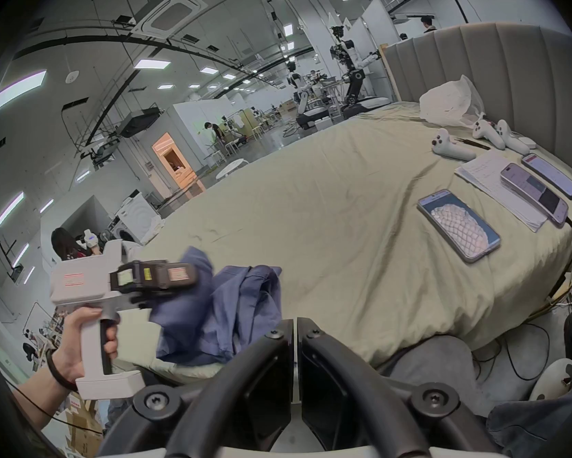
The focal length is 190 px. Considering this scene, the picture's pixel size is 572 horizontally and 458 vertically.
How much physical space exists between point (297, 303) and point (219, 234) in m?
0.390

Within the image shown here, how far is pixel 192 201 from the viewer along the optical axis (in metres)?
1.221

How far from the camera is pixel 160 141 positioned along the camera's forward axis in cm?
620.0

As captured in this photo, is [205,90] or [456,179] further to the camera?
[205,90]

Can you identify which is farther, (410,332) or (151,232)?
(151,232)

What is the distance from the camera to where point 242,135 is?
6.462 m

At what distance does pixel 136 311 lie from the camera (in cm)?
50.5

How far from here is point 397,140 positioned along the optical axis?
0.504m

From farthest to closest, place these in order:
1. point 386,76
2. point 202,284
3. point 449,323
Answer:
point 386,76 → point 202,284 → point 449,323

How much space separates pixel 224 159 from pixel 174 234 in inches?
229.78

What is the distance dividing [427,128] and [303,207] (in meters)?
0.517

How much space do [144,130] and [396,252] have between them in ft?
29.538

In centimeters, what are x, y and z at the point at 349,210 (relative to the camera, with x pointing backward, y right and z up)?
(-37.1, 12.6, 3.8)

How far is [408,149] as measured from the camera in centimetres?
44.0

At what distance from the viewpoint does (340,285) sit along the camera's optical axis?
0.843 ft

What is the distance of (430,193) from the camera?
0.293 metres

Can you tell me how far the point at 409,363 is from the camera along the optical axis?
143 mm

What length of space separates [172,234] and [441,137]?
3.726 feet

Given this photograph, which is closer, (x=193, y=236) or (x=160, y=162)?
(x=193, y=236)

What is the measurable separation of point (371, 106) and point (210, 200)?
2.370m

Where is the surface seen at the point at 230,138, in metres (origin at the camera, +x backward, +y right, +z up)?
(-6.436, -2.052, 3.280)

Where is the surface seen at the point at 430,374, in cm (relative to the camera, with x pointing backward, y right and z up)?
(-11.9, 14.1, -14.3)

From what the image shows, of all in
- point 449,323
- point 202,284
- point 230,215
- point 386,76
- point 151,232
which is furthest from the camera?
point 386,76
